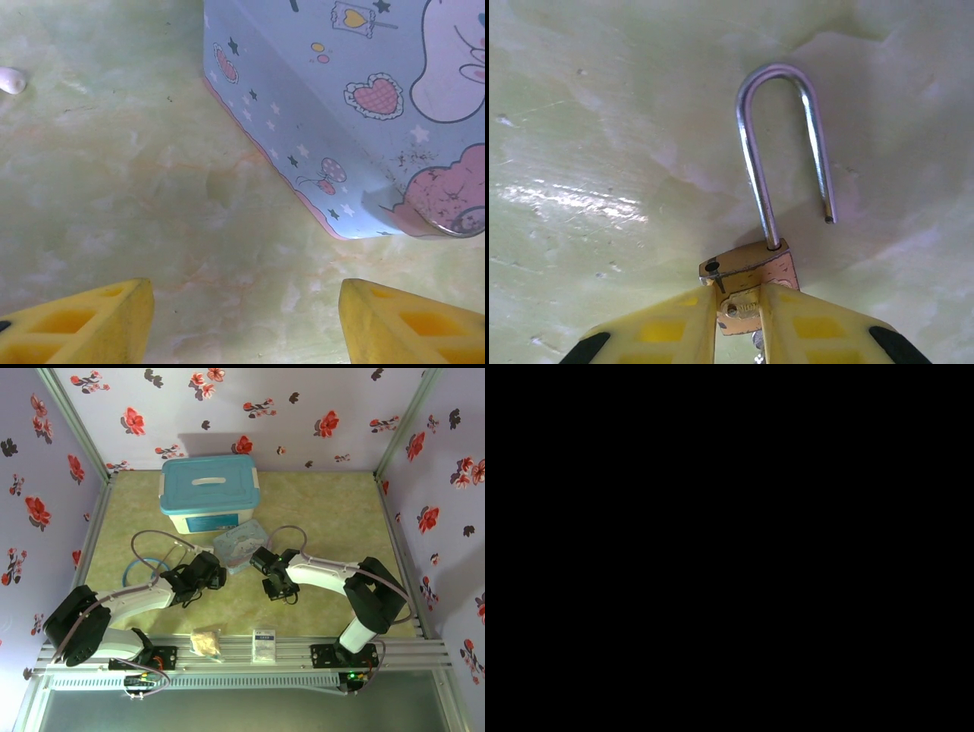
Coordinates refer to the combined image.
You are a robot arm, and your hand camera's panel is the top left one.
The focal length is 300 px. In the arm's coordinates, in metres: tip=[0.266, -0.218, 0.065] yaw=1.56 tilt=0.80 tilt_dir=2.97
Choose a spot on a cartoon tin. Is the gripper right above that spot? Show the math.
Cartoon tin: pixel (341, 114)
Where the gripper would land: (229, 272)
Offset right in the picture ~ 0.024 m
Offset up in the picture ~ 0.046 m
Picture right, in the arm's axes = (cos(yaw), sin(yaw)) = (cos(1.56), sin(1.56)) = (0.011, 1.000)
Picture up, in the arm's axes = (-sin(yaw), cos(yaw)) = (-1.000, 0.011)
Move = offset right * picture right + offset up * picture up = 0.024 * (0.011, 1.000) + 0.046 * (-1.000, 0.011) = (-0.046, 0.025) m
Target = tip + move = (0.266, -0.218) + (-0.046, 0.025) = (0.220, -0.193) m
Distance to move = sqrt((-0.046)**2 + 0.025**2) = 0.052 m
Lined up (within 0.02 m)? 0.052 >= 0.02, so no
